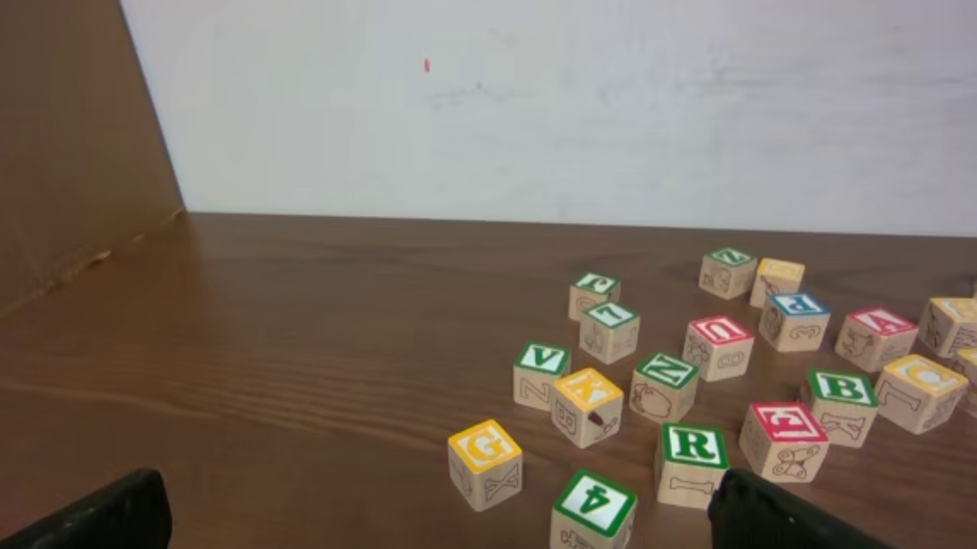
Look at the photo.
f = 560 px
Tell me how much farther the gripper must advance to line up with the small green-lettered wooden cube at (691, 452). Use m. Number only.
0.147
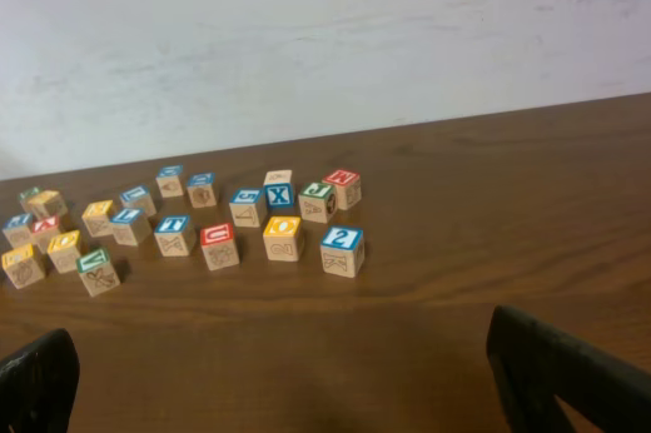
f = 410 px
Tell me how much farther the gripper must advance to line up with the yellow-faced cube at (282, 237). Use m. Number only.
0.250
